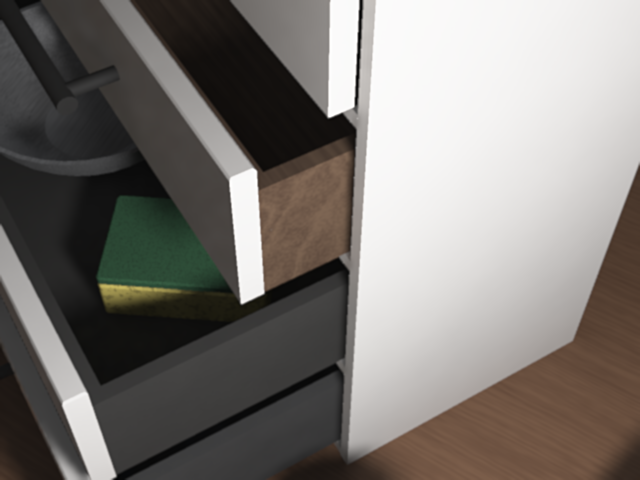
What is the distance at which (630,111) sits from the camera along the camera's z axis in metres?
0.515

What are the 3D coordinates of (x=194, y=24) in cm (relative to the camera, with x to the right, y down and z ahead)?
(-7.3, -12.6, 59.3)

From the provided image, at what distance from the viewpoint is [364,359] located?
0.554 meters

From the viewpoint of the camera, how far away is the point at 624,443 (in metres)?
0.658

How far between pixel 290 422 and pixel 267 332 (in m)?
0.106

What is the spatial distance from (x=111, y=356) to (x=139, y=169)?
0.141 meters

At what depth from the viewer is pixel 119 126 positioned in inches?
26.50

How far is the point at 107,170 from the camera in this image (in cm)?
61.4

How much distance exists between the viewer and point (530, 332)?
0.654 meters

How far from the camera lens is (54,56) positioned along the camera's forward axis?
69.5cm

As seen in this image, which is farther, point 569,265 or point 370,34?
point 569,265

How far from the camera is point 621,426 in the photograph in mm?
665

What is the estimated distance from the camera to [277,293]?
59.5 centimetres

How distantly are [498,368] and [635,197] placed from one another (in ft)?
0.690

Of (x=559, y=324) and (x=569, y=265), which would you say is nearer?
(x=569, y=265)

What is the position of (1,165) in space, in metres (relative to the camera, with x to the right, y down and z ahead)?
(-0.206, -0.048, 0.656)

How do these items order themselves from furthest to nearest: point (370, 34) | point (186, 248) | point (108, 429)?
1. point (186, 248)
2. point (108, 429)
3. point (370, 34)

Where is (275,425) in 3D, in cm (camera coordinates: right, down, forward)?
(-2.6, 10.7, 58.6)

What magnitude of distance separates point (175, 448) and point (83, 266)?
0.131 meters

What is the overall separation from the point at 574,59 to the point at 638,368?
0.311 metres

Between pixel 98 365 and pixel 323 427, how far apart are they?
146 millimetres

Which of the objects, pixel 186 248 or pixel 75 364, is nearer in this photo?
pixel 75 364

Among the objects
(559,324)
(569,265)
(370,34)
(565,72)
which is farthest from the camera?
(559,324)
